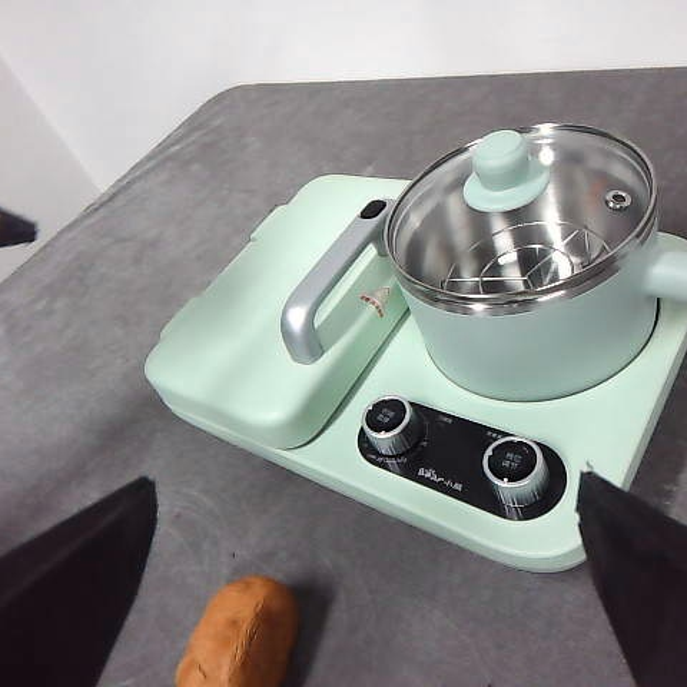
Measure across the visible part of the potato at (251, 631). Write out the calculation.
Real size ~ 6.0 cm
Endpoints: (193, 631), (296, 631)
Size in pixels = 296 - 193 = 103 px
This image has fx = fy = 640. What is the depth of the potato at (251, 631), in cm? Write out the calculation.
Distance from the camera = focal length * real size / size in pixels = 640 * 6.0 / 103 = 37.3 cm
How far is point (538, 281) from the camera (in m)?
0.379
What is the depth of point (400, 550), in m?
0.418
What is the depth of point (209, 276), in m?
0.710
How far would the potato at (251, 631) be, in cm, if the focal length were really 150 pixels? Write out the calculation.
Distance from the camera = focal length * real size / size in pixels = 150 * 6.0 / 103 = 8.7 cm
